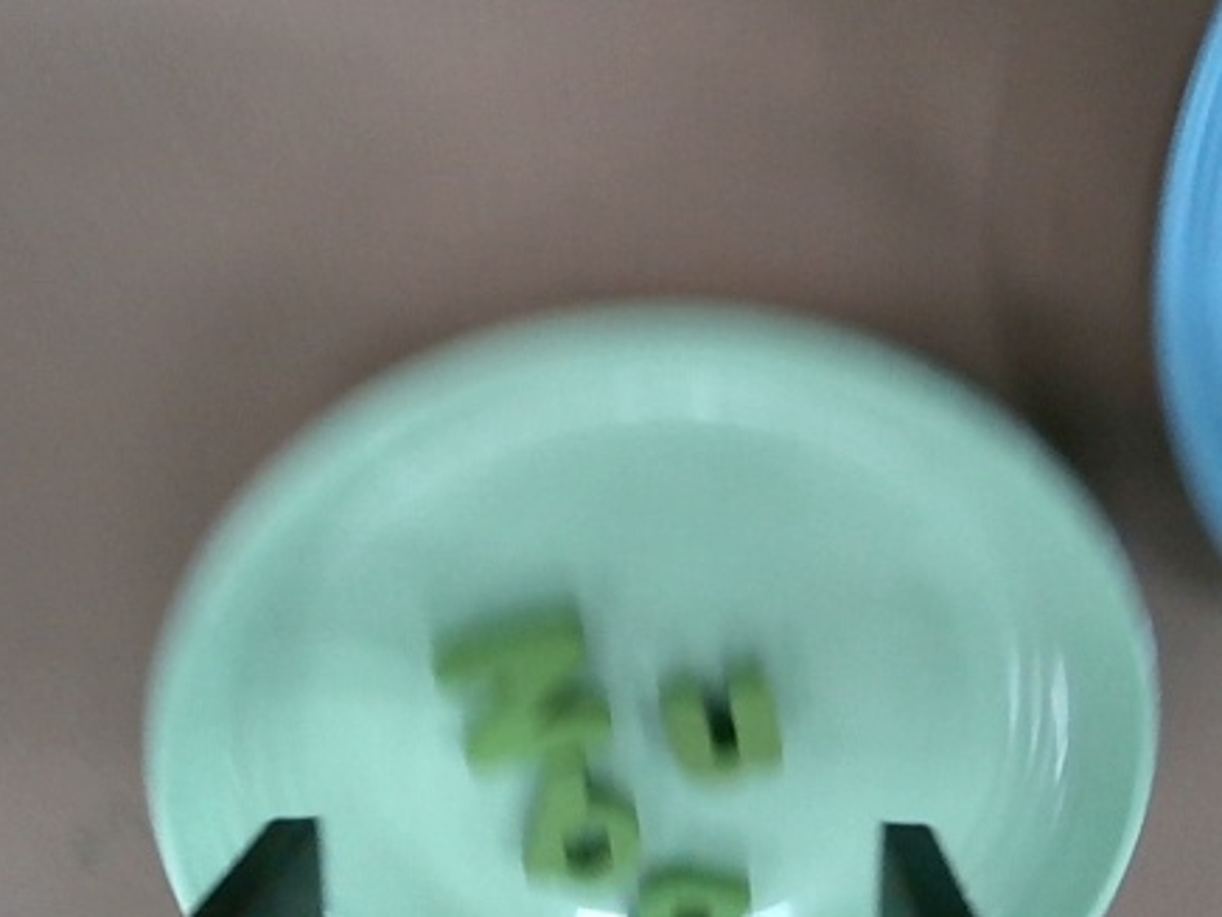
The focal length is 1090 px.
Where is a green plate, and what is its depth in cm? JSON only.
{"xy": [735, 486], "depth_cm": 21.3}
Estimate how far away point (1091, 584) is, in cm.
20.3
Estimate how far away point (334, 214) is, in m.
0.20
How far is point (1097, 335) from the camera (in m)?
0.21
